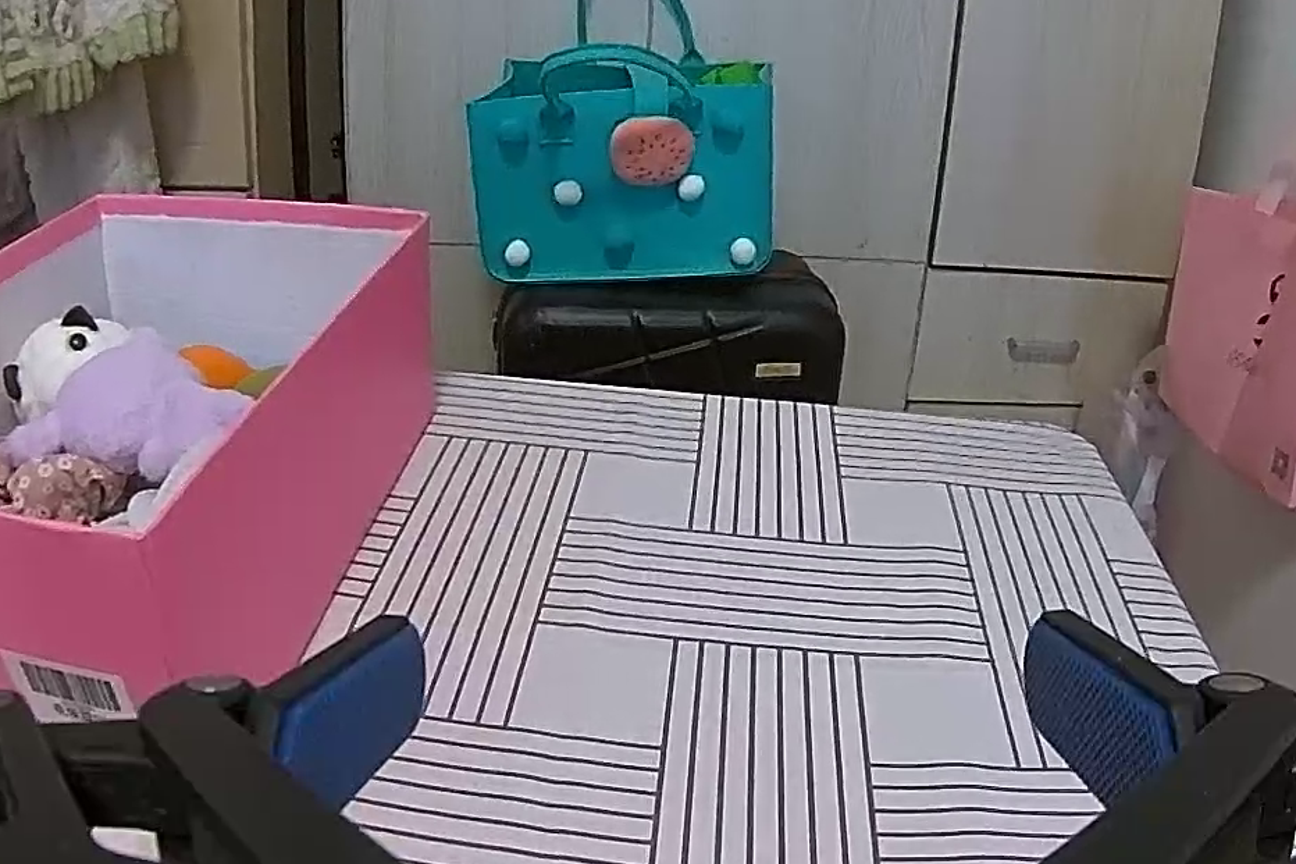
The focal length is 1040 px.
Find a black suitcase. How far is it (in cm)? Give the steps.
Position in the image: (669, 331)
Opposite edges: (498, 301), (844, 331)
Apparent size = √((844 − 498)² + (331 − 301)²) = 347 px
Physical size ≈ 35.8 cm
Depth = focal length × physical size ÷ apparent size = 1040 × 35.8 ÷ 347 = 107.3 cm
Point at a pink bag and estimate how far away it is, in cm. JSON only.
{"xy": [1281, 352], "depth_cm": 90.2}
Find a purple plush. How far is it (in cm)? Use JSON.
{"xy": [134, 415], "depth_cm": 37.2}
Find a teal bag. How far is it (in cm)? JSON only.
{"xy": [620, 178], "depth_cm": 97.8}
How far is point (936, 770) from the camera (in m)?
0.345
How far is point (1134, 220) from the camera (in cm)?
125.7
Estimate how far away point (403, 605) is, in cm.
40.0
